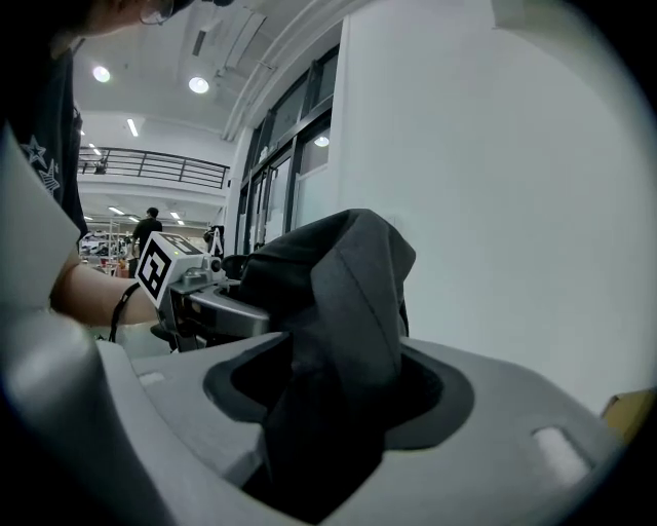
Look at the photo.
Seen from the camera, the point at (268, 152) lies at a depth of 212.7 cm.
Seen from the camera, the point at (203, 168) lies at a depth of 338.6 cm.
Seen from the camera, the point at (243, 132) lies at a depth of 317.9 cm.
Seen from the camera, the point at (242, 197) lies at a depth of 342.3 cm.
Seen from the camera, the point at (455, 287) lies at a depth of 42.8 cm.
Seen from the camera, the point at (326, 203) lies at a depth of 82.6 cm.
